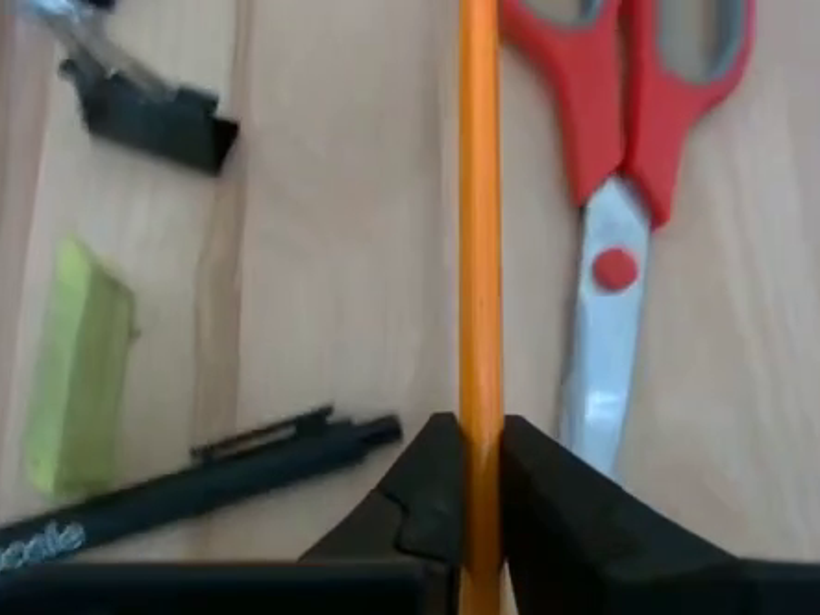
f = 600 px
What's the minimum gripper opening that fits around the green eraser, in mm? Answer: 18 millimetres
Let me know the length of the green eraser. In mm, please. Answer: 45 millimetres
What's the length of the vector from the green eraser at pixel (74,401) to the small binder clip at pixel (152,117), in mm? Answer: 63 millimetres
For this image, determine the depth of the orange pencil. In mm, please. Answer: 85 millimetres
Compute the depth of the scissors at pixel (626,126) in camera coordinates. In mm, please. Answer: 147 millimetres
